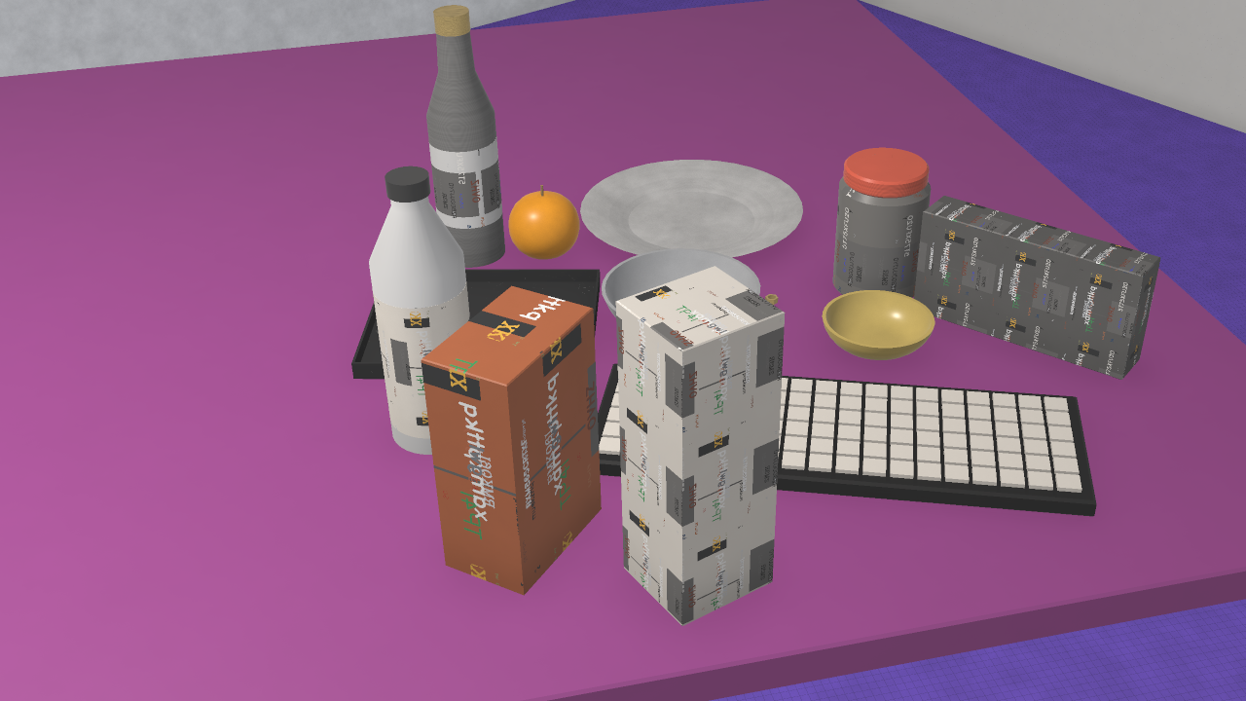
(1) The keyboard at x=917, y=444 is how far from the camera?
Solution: 40.0 inches
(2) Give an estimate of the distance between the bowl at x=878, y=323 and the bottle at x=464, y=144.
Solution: 15.2 inches
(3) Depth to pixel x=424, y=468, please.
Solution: 40.6 inches
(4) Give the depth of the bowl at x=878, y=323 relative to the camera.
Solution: 46.3 inches
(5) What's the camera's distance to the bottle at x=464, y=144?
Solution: 48.0 inches
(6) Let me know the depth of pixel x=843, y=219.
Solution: 46.6 inches
